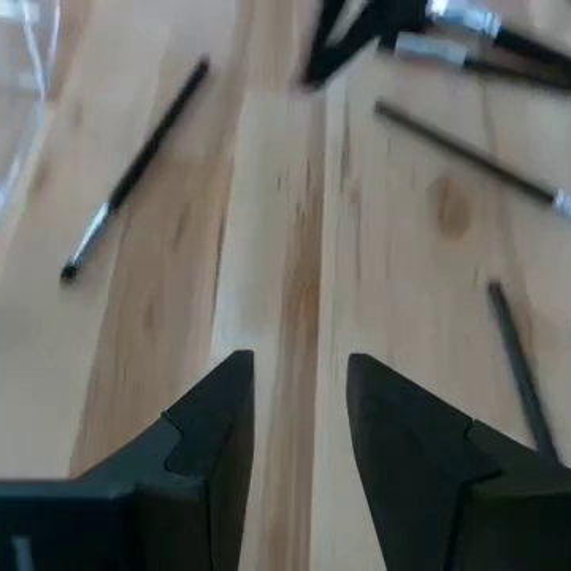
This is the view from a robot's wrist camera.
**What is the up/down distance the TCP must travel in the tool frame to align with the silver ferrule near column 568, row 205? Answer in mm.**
Approximately 7 millimetres up.

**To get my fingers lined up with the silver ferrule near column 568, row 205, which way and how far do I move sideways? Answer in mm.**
144 millimetres right.

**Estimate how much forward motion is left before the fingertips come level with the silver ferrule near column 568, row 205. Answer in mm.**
163 millimetres more.

